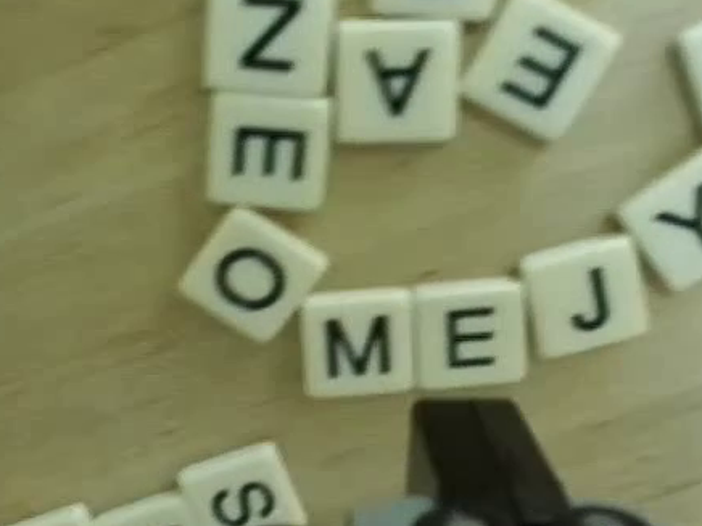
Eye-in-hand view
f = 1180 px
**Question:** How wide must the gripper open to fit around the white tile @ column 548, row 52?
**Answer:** 1.9 cm

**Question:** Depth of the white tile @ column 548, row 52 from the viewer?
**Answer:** 18.0 cm

